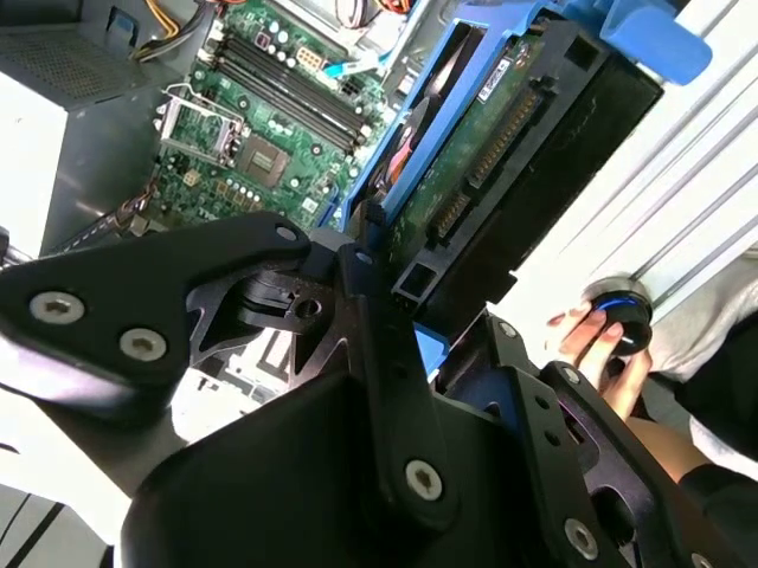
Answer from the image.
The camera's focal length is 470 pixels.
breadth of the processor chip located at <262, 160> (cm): 4.1
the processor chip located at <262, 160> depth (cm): 43.6
